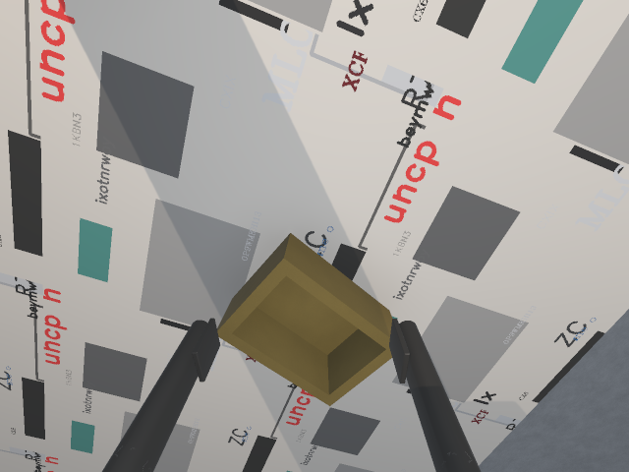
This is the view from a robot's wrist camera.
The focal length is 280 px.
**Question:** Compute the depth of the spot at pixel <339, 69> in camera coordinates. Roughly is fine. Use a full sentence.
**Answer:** From the lens, the spot at pixel <339, 69> is about 149 millimetres away.

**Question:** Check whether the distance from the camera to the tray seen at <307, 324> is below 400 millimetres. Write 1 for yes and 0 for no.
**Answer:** 1

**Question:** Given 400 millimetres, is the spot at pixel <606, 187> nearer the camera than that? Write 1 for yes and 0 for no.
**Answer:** 1

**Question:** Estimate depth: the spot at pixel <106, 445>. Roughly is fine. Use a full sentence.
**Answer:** The camera sees the spot at pixel <106, 445> at a depth of 271 millimetres.

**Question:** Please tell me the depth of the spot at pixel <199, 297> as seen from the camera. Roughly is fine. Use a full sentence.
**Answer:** From where the picture was taken, the spot at pixel <199, 297> is about 205 millimetres away.

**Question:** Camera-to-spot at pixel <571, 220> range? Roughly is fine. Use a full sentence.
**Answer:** Relative to the camera, the spot at pixel <571, 220> sits at a depth of 179 millimetres.

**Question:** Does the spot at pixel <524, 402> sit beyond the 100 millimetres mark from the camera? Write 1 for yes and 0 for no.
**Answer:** 1

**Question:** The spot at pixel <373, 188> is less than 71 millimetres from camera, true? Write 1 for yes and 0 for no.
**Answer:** 0

